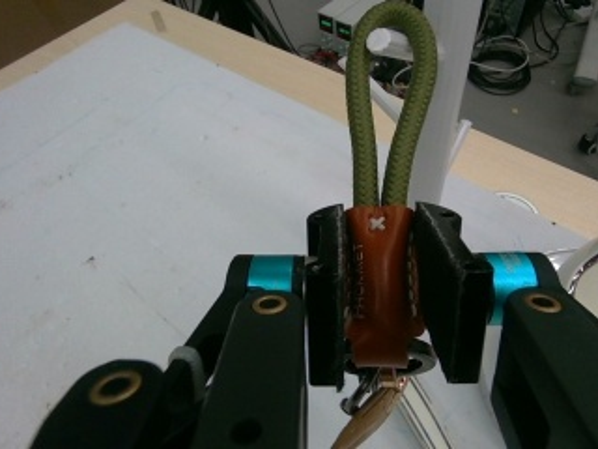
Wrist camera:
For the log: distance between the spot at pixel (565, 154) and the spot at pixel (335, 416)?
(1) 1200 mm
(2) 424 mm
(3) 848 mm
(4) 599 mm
1
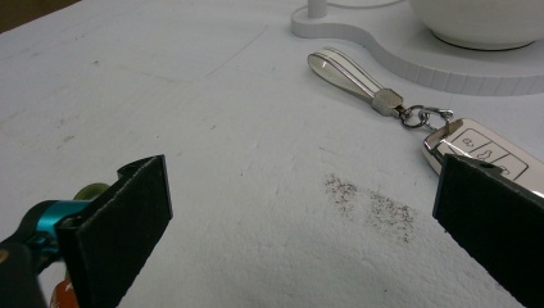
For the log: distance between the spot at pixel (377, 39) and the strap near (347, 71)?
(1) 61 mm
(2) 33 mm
1
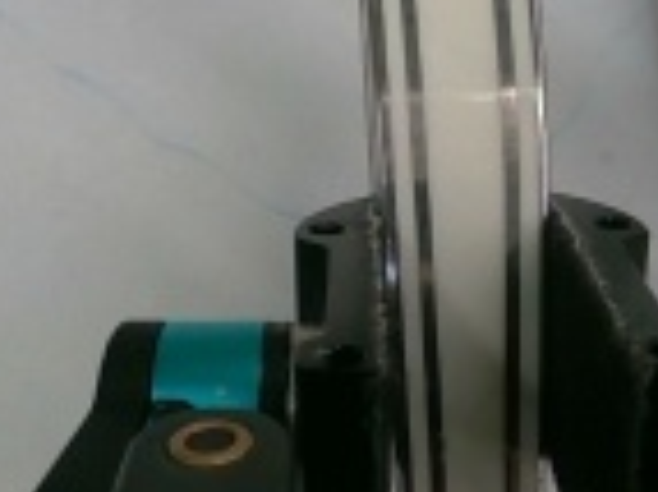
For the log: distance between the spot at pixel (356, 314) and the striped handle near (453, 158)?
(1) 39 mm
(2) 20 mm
2
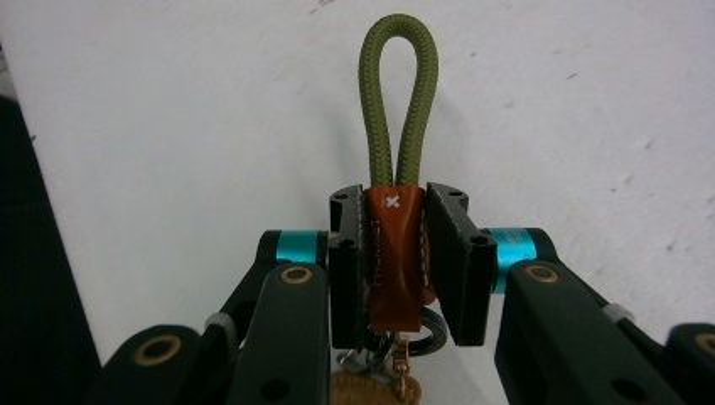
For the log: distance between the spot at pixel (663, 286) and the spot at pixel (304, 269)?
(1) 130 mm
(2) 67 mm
1
